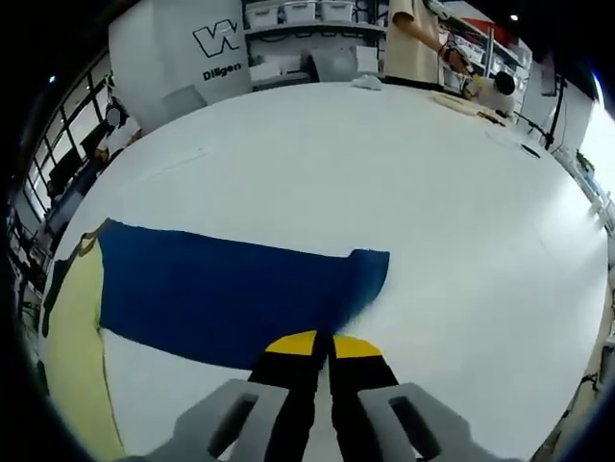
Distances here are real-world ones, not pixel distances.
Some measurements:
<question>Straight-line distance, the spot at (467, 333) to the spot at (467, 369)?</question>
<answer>roughly 2.9 centimetres</answer>
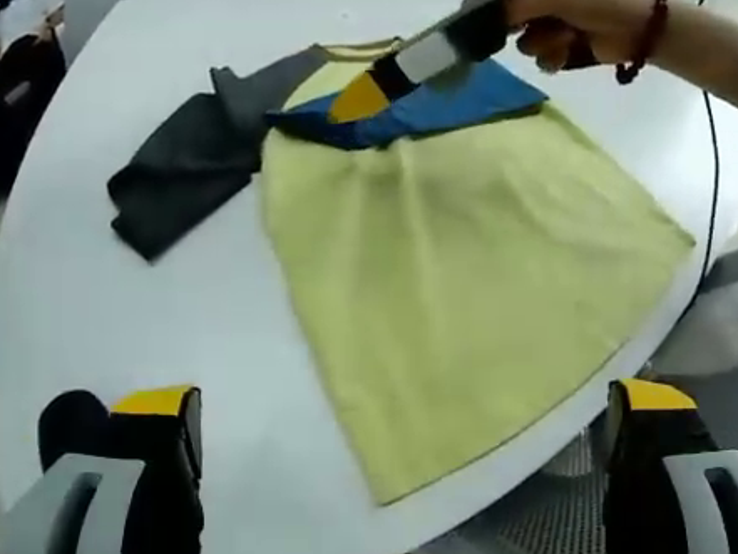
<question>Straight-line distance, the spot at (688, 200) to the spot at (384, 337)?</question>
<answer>roughly 41.4 centimetres</answer>
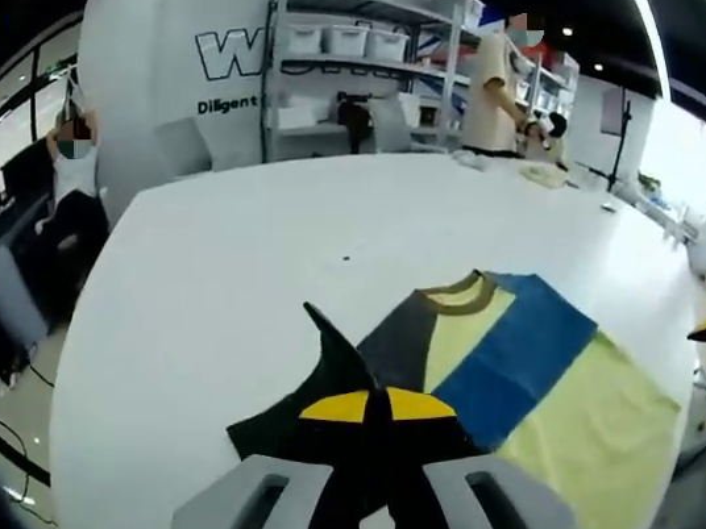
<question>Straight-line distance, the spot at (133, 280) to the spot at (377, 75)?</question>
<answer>roughly 283.3 centimetres</answer>
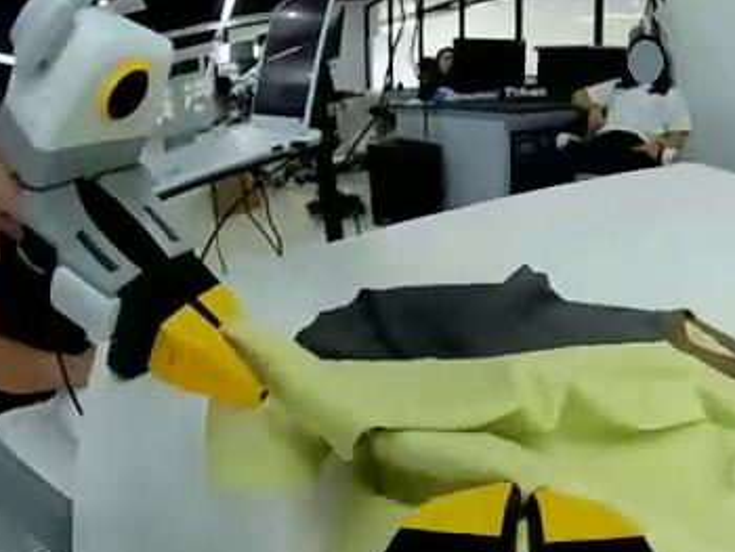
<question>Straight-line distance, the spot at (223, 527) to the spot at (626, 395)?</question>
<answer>roughly 25.2 centimetres</answer>
